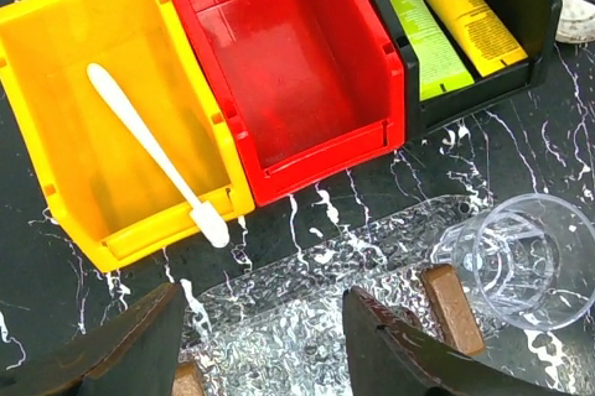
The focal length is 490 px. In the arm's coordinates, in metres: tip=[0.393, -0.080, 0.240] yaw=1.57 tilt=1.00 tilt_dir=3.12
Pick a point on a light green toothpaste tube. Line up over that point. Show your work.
Light green toothpaste tube: at (443, 72)
Going straight down, the gripper lands at: (251, 294)
Error right in the image ≈ 0.136 m
Error up in the image ≈ 0.162 m
Image right, in the arm's axes = (cos(yaw), sin(yaw)) = (cos(1.57), sin(1.57)) = (0.001, 1.000)
Image up, in the arm's axes = (-sin(yaw), cos(yaw)) = (-1.000, 0.001)
Move = error right × image right + error up × image up = 0.136 × (0.001, 1.000) + 0.162 × (-1.000, 0.001) = (-0.162, 0.136) m
Goal = tip + move = (0.393, -0.080) + (-0.162, 0.136) = (0.231, 0.056) m
Distance to move = √((-0.162)² + 0.136²) = 0.212 m
Lined up already (within 0.02 m)? 0.212 ≥ 0.02, so no
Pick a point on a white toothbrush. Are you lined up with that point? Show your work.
White toothbrush: at (203, 214)
Going straight down, the gripper lands at: (251, 294)
Error right in the image ≈ -0.033 m
Error up in the image ≈ 0.053 m
Image right, in the arm's axes = (cos(yaw), sin(yaw)) = (cos(1.57), sin(1.57)) = (0.001, 1.000)
Image up, in the arm's axes = (-sin(yaw), cos(yaw)) = (-1.000, 0.001)
Move = error right × image right + error up × image up = -0.033 × (0.001, 1.000) + 0.053 × (-1.000, 0.001) = (-0.053, -0.033) m
Goal = tip + move = (0.393, -0.080) + (-0.053, -0.033) = (0.340, -0.113) m
Distance to move = √((-0.053)² + (-0.033)²) = 0.062 m
Lined up (within 0.02 m)? 0.062 ≥ 0.02, so no
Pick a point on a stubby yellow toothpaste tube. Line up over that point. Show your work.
Stubby yellow toothpaste tube: at (492, 48)
Going straight down, the gripper lands at: (251, 294)
Error right in the image ≈ 0.175 m
Error up in the image ≈ 0.183 m
Image right, in the arm's axes = (cos(yaw), sin(yaw)) = (cos(1.57), sin(1.57)) = (0.001, 1.000)
Image up, in the arm's axes = (-sin(yaw), cos(yaw)) = (-1.000, 0.001)
Move = error right × image right + error up × image up = 0.175 × (0.001, 1.000) + 0.183 × (-1.000, 0.001) = (-0.183, 0.175) m
Goal = tip + move = (0.393, -0.080) + (-0.183, 0.175) = (0.210, 0.095) m
Distance to move = √((-0.183)² + 0.175²) = 0.253 m
Lined up already (within 0.02 m)? 0.253 ≥ 0.02, so no
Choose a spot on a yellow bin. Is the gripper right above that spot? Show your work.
Yellow bin: at (112, 17)
Going straight down, the gripper lands at: (251, 294)
Error right in the image ≈ -0.103 m
Error up in the image ≈ 0.194 m
Image right, in the arm's axes = (cos(yaw), sin(yaw)) = (cos(1.57), sin(1.57)) = (0.001, 1.000)
Image up, in the arm's axes = (-sin(yaw), cos(yaw)) = (-1.000, 0.001)
Move = error right × image right + error up × image up = -0.103 × (0.001, 1.000) + 0.194 × (-1.000, 0.001) = (-0.194, -0.103) m
Goal = tip + move = (0.393, -0.080) + (-0.194, -0.103) = (0.199, -0.183) m
Distance to move = √((-0.194)² + (-0.103)²) = 0.220 m
Lined up (within 0.02 m)? 0.220 ≥ 0.02, so no
